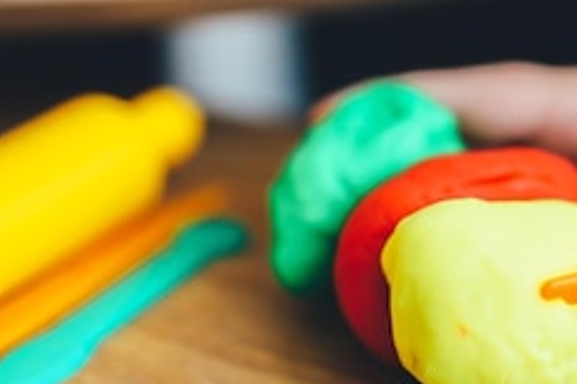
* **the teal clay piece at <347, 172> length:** 4.8 cm
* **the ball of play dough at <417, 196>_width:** 5.0 cm
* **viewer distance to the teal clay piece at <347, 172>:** 46.9 cm
